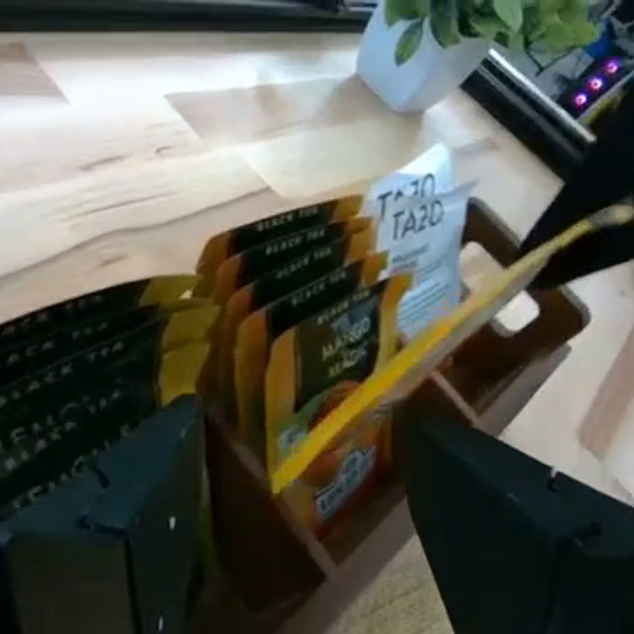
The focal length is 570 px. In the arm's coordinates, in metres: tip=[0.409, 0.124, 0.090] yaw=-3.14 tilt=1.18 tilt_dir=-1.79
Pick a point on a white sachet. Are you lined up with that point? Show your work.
White sachet: pixel (420, 219)
Going straight down, the gripper lands at: (163, 564)
Gap right in the picture ≈ 0.054 m
Gap up in the picture ≈ 0.105 m
Picture right, in the arm's axes = (cos(yaw), sin(yaw)) = (cos(-3.14), sin(-3.14)) = (-1.000, -0.002)
Picture up, in the arm's axes = (-sin(yaw), cos(yaw)) = (0.002, -1.000)
Move = gap right · picture right + gap up · picture up = 0.054 · (-1.000, -0.002) + 0.105 · (0.002, -1.000) = (-0.054, -0.105) m
Goal = tip + move = (0.409, 0.124) + (-0.054, -0.105) = (0.355, 0.019) m
Distance to move = √((-0.054)² + (-0.105)²) = 0.118 m
Lined up (within 0.02 m)? 0.118 ≥ 0.02, so no
